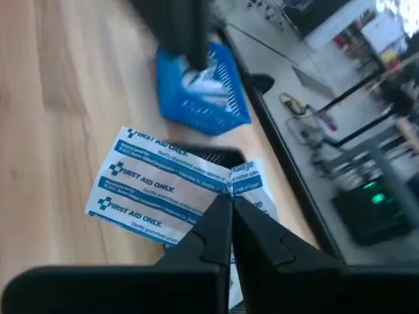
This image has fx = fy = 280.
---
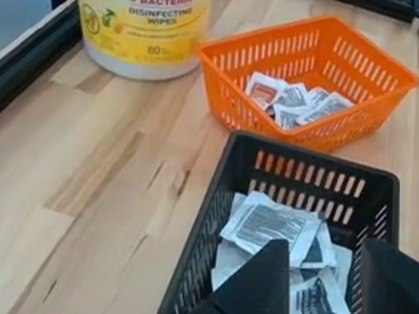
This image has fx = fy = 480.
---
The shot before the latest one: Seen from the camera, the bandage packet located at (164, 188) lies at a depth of 11.3 cm.
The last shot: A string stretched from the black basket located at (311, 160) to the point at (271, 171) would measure 2.9 cm.
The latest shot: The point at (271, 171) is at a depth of 32.3 cm.
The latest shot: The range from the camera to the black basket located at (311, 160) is 31.0 cm.
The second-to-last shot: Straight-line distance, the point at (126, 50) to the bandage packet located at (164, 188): 30.4 cm.
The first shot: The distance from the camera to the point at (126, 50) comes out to 36.2 cm.
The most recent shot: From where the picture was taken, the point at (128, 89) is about 42.4 cm away.
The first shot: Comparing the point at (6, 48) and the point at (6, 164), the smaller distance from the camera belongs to the point at (6, 164).
